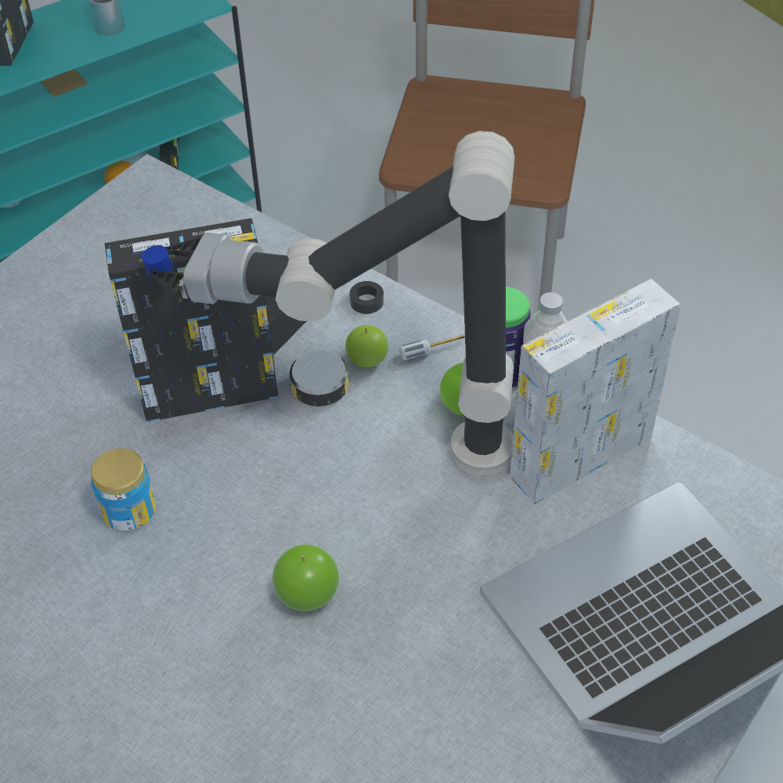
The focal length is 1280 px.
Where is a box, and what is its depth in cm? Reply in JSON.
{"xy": [189, 335], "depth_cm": 171.9}
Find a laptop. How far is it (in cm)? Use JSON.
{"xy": [645, 618], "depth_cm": 159.2}
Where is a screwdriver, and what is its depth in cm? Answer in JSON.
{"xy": [421, 348], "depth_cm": 188.7}
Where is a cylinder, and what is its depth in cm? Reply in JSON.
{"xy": [156, 259], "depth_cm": 155.2}
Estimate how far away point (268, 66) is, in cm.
398.1
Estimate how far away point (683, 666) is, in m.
1.53
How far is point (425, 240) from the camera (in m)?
3.45
